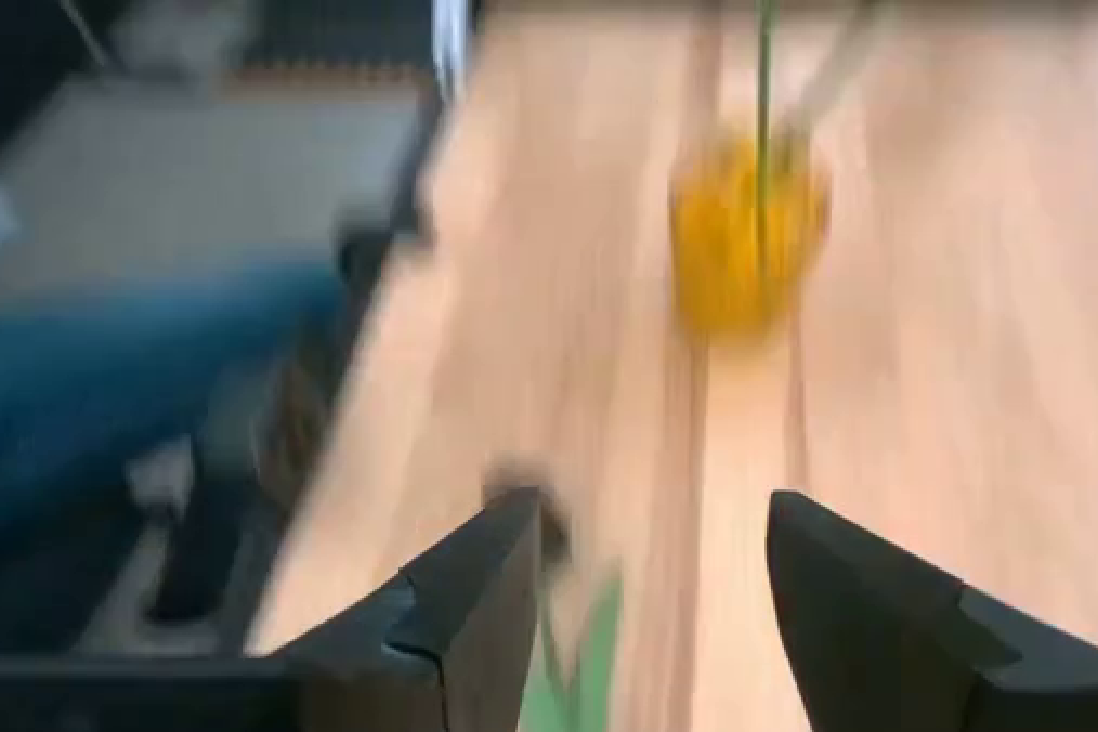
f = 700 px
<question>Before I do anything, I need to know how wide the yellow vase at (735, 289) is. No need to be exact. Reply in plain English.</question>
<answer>0.07 meters, roughly.</answer>
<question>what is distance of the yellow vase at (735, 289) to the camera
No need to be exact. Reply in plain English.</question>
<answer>Approximately 0.31 meters.</answer>
